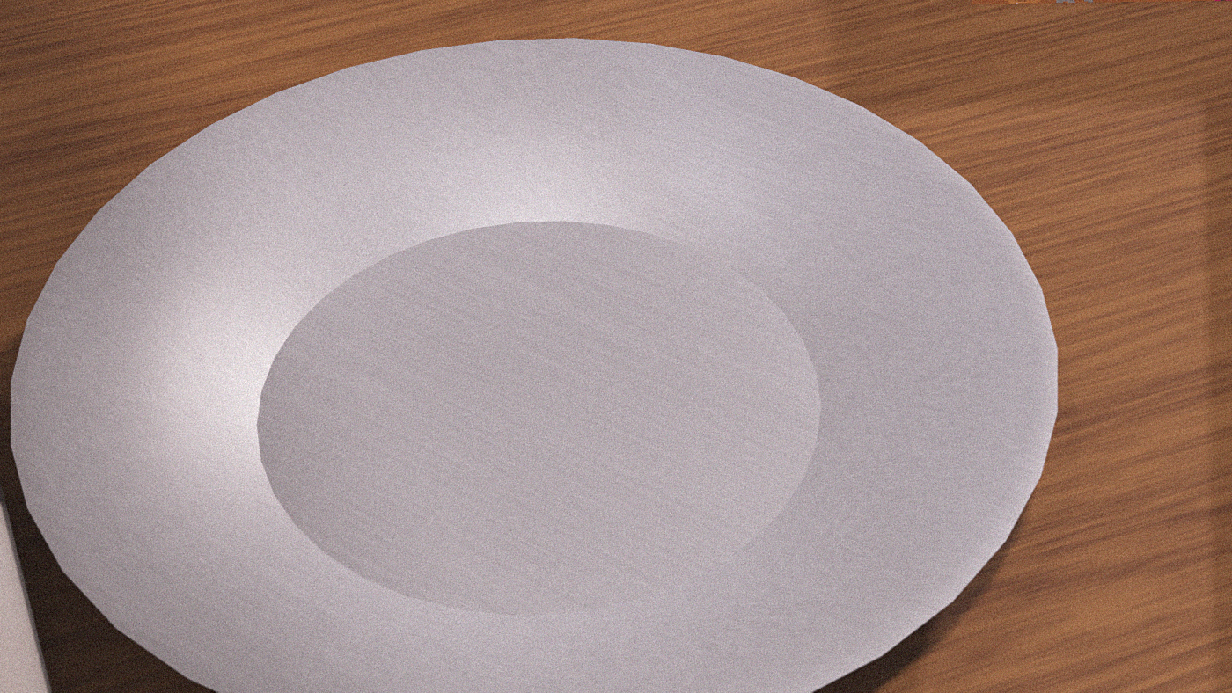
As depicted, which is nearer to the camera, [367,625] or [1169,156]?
[367,625]

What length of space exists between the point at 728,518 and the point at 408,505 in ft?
0.15

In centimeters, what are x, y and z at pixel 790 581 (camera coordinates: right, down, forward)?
(2.3, 3.1, 27.8)

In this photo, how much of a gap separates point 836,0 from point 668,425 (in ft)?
0.39

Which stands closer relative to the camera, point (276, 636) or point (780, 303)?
point (276, 636)

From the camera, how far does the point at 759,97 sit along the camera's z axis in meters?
0.35

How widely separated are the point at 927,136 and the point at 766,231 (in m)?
0.05

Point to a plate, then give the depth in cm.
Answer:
[535, 382], 31.6 cm

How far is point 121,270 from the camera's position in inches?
12.57

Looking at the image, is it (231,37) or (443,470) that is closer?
(443,470)

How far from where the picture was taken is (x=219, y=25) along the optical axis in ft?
1.29

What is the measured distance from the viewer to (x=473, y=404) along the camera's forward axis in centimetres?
31.3

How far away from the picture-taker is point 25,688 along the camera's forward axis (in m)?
0.21

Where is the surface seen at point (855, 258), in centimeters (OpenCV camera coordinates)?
(3.6, -1.3, 32.5)

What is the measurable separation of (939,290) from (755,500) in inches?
1.76

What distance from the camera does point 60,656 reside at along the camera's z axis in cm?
28.4

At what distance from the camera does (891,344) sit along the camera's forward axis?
0.31 m

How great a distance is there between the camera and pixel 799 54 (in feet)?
1.26
